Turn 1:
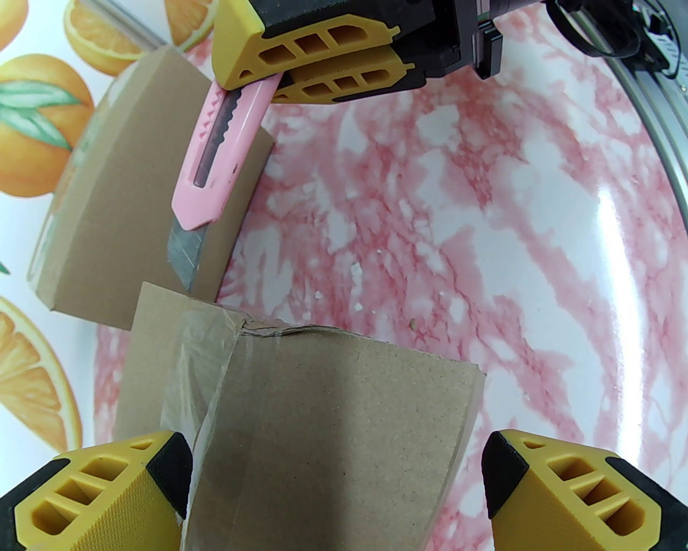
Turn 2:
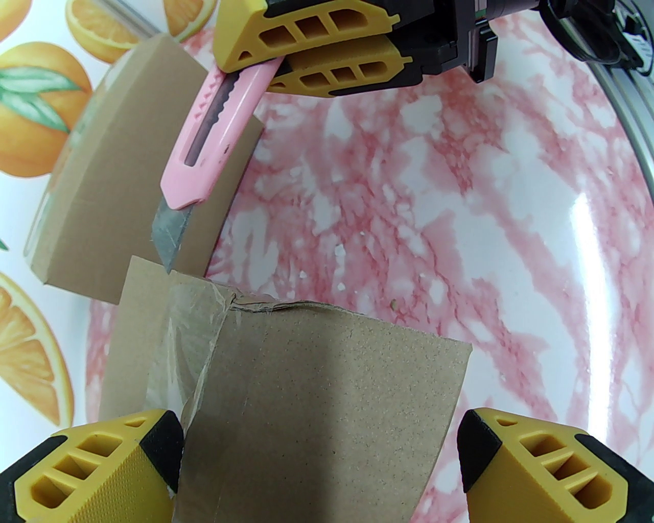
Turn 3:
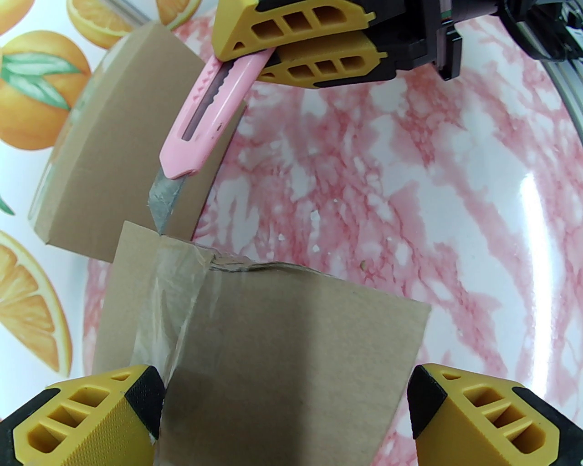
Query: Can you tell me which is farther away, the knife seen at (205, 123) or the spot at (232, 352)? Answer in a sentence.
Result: The farther one is the knife seen at (205, 123).
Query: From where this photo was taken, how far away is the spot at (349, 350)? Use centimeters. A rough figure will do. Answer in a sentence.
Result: That's 8 cm.
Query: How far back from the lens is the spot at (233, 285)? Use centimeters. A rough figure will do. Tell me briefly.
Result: Looks like 10 cm.
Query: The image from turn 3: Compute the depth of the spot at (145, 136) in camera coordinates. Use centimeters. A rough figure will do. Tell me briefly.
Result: 25 cm or so.
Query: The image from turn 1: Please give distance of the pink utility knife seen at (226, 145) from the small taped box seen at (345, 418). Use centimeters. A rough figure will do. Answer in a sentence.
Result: That's roughly 10 cm.
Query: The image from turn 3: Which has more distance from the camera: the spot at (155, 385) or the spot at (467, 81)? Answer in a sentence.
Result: My answer is the spot at (467, 81).
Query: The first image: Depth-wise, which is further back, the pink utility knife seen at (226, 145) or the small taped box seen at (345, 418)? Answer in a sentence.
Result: I think the pink utility knife.
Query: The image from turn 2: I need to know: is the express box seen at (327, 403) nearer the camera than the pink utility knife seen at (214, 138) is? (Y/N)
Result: Y
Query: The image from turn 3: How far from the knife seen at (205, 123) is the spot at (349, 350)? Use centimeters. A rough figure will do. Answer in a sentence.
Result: I get 10 cm.
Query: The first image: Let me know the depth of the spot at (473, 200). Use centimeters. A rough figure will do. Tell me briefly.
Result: Around 26 cm.
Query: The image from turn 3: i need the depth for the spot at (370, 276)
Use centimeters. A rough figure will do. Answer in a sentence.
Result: I'd say 24 cm.
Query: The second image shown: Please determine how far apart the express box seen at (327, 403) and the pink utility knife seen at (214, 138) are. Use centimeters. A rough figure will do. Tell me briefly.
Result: Roughly 9 cm in a straight line.
